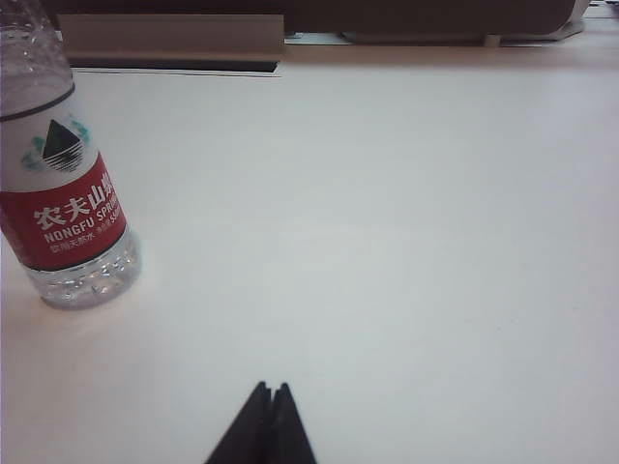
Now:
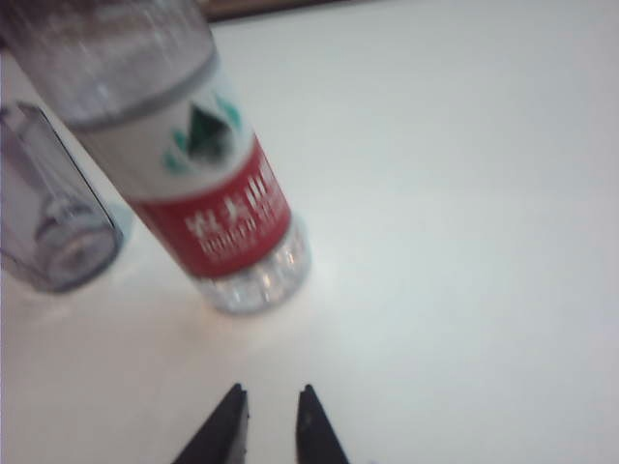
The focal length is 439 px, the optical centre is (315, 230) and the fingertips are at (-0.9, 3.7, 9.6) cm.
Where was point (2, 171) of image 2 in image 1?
out of view
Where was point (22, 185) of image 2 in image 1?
out of view
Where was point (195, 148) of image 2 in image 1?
[50, 155]
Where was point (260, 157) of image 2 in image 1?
[102, 170]
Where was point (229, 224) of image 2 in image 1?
[71, 219]
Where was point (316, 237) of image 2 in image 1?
[148, 249]
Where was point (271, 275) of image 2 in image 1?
[103, 272]
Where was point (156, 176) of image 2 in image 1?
[15, 173]
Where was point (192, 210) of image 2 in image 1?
[41, 204]
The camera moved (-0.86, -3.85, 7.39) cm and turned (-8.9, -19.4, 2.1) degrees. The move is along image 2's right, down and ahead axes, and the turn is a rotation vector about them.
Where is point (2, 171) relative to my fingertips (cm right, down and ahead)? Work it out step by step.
In image 1: out of view, so can't triangulate
Depth ≈ 23.4 cm
Right of the camera = (x - centre x) · depth / focal length = (2 - 315) · 23.4 / 439 = -16.7 cm
Down from the camera = (y - centre y) · depth / focal length = (171 - 230) · 23.4 / 439 = -3.1 cm
Offset = (right, down, depth) - fingertips = (-16.7, -3.1, 23.4) - (-0.9, 3.7, 9.6) = (-15.8, -6.8, 13.8) cm
Between the fingers? no
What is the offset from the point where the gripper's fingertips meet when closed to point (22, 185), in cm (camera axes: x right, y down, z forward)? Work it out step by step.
In image 1: out of view, so can't triangulate
Depth ≈ 24.7 cm
Right of the camera ≈ -16.3 cm
Down from the camera ≈ -2.5 cm
Offset = (right, down, depth) - fingertips = (-16.3, -2.5, 24.7) - (-0.9, 3.7, 9.6) = (-15.4, -6.2, 15.1) cm
Between the fingers? no
